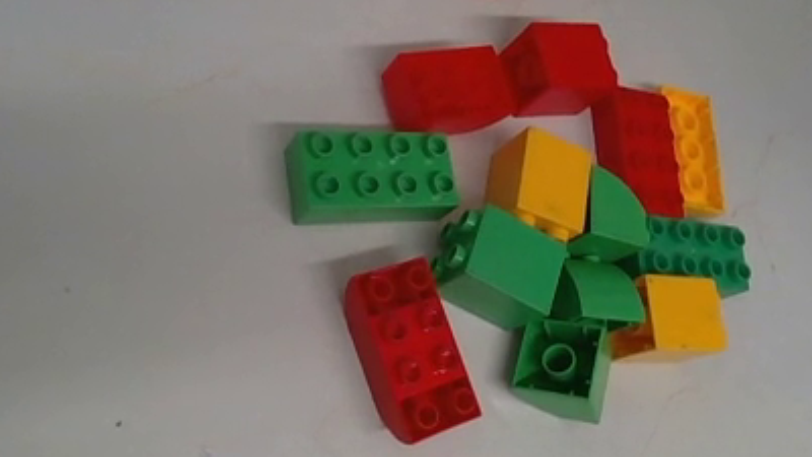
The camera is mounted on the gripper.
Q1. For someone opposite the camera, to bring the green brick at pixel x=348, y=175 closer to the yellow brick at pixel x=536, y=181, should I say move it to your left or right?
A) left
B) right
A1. A) left

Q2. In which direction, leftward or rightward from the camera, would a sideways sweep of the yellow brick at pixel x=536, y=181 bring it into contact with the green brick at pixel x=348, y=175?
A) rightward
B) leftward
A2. B) leftward

